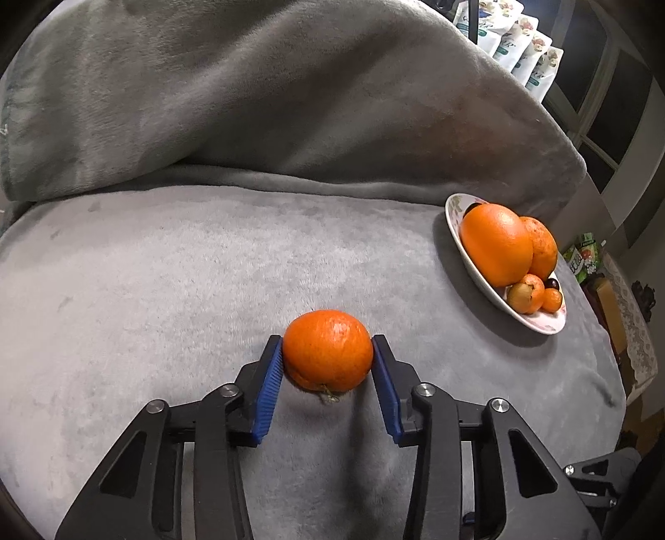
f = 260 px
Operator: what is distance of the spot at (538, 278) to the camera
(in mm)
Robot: Its depth is about 181 millimetres.
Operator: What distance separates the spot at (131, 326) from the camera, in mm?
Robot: It's 104 millimetres away.
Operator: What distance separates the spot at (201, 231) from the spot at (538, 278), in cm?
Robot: They're about 28.8 centimetres apart.
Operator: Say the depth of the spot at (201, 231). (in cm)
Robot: I'd say 15.6 centimetres.
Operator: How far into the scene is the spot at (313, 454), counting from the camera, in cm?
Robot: I'd estimate 9.5 centimetres.
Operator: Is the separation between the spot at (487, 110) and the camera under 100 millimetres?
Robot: No
